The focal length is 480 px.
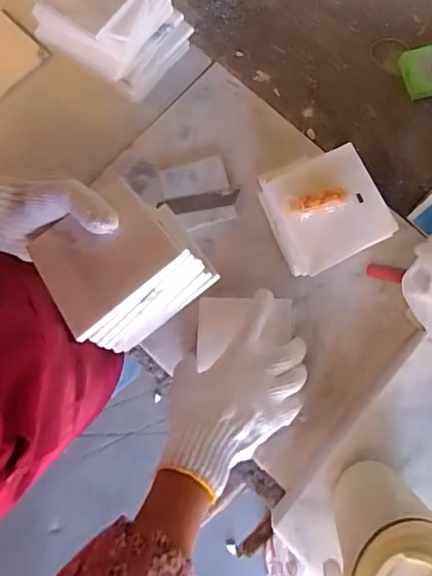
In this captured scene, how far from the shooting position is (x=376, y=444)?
1.707 feet

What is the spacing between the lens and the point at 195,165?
22.63 inches

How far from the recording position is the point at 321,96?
574 millimetres

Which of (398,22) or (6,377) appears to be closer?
(6,377)

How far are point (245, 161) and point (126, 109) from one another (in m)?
0.171

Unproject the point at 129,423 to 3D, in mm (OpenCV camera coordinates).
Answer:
(-213, 310, 1514)

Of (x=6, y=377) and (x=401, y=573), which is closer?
(x=401, y=573)

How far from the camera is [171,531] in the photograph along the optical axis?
17.76 inches

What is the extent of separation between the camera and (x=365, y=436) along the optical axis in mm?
527

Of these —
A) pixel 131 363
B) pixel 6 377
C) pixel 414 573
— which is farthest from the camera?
pixel 131 363

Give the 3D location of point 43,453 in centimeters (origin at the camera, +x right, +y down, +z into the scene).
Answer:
(-17.2, 14.9, 61.4)

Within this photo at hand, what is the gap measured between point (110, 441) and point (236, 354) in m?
1.072

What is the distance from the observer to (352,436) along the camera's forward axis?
1.746 feet

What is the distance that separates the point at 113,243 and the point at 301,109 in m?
0.303

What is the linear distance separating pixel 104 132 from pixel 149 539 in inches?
16.17

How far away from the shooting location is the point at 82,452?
1524mm

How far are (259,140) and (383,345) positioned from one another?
0.277 metres

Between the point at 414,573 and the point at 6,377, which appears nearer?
the point at 414,573

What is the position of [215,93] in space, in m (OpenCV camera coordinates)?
(-0.002, -0.248, 0.570)

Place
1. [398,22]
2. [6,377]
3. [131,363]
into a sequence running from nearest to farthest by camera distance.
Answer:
[6,377]
[398,22]
[131,363]

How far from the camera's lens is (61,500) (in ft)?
4.891

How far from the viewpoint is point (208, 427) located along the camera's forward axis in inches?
19.24

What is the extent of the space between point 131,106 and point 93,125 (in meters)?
0.053
